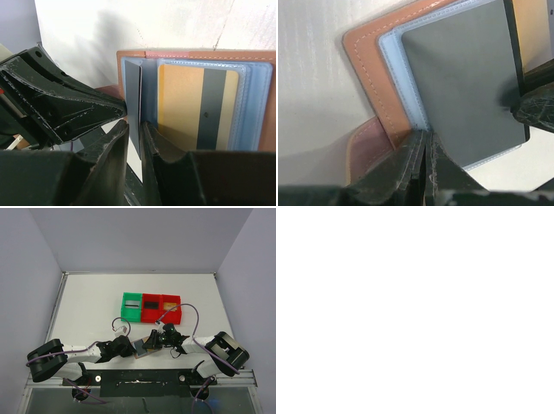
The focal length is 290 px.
I need to move sideways to line up with the card holder located at (364, 64), and the move is 2.4 cm left.
For the fingertips to be even with the card holder located at (364, 64), the arm must advance 1.0 cm.
